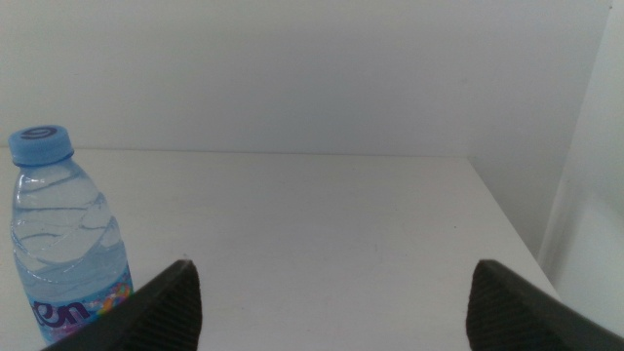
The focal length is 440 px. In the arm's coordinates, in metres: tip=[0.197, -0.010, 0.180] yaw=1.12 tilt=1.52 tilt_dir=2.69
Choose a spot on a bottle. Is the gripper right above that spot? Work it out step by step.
Bottle: at (68, 244)
Going straight down, the gripper lands: below the image
Offset right in the image ~ -0.155 m
Offset up in the image ~ 0.134 m
Image right, in the arm's axes = (cos(yaw), sin(yaw)) = (cos(1.12), sin(1.12)) = (0.436, 0.900)
Image up, in the arm's axes = (-sin(yaw), cos(yaw)) = (-0.900, 0.436)
Move = offset right * image right + offset up * image up = -0.155 * (0.436, 0.900) + 0.134 * (-0.900, 0.436) = (-0.188, -0.081) m
Target = tip + move = (0.197, -0.010) + (-0.188, -0.081) = (0.009, -0.091) m
Distance to move = sqrt((-0.188)**2 + (-0.081)**2) = 0.205 m
Lined up (within 0.02 m)? 0.205 >= 0.02, so no
